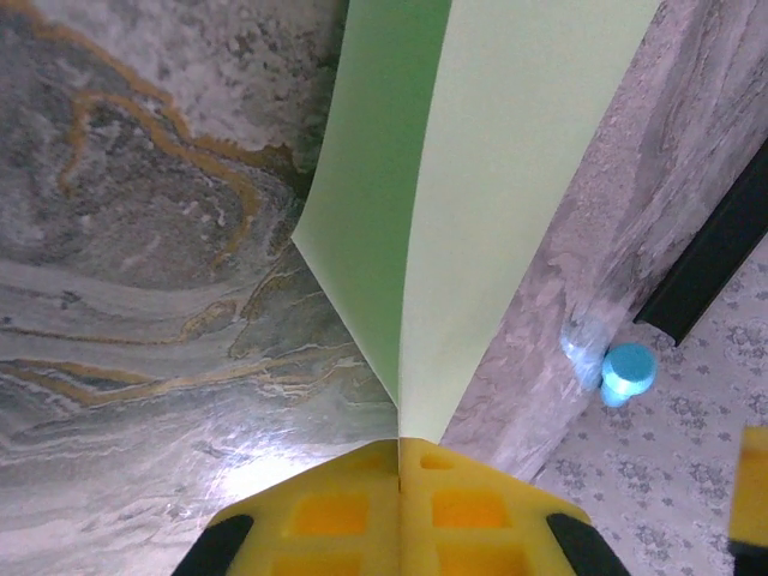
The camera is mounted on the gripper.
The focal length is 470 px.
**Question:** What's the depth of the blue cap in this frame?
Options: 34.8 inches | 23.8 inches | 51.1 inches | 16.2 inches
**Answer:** 16.2 inches

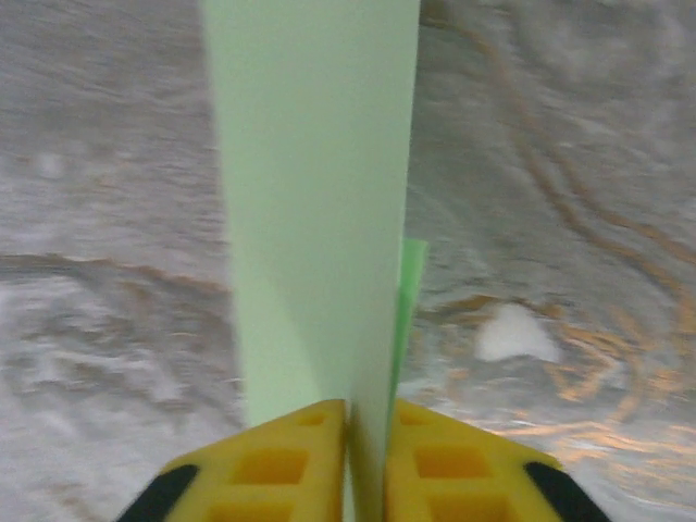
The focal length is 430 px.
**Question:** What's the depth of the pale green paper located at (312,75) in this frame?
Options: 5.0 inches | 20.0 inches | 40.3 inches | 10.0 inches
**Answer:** 5.0 inches

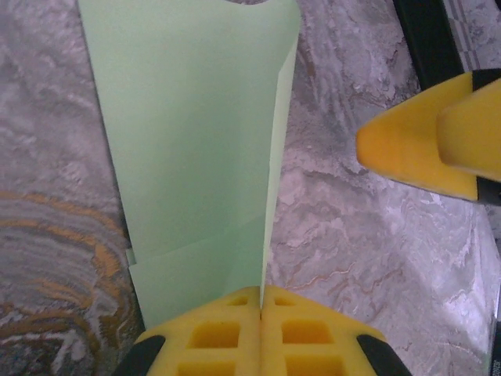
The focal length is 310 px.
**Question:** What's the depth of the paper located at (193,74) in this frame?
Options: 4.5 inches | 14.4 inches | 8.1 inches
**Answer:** 4.5 inches

